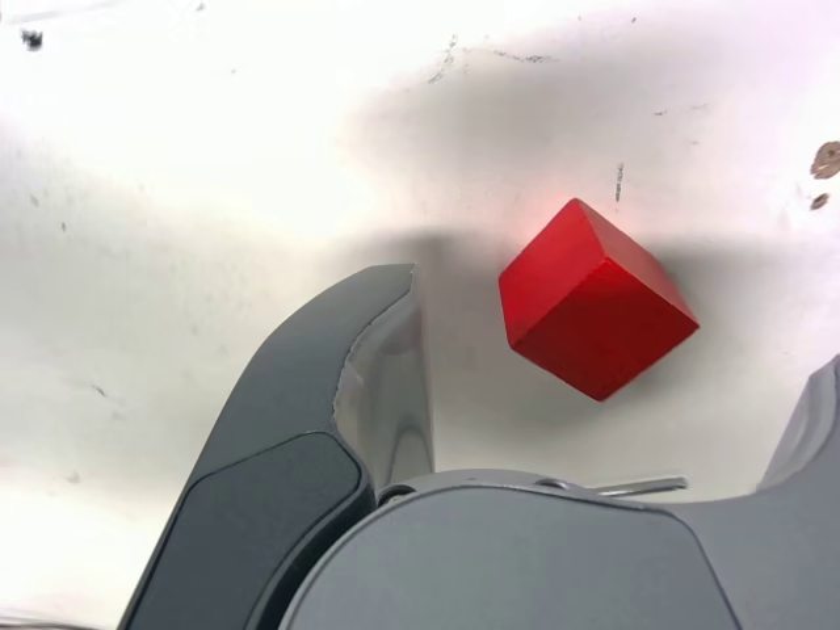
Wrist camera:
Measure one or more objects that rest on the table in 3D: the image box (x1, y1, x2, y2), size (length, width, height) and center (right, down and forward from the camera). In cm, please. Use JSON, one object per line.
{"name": "red cube", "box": [499, 200, 698, 400], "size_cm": [3.8, 3.4, 4.9], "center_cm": [5.0, -0.9, 15.7]}

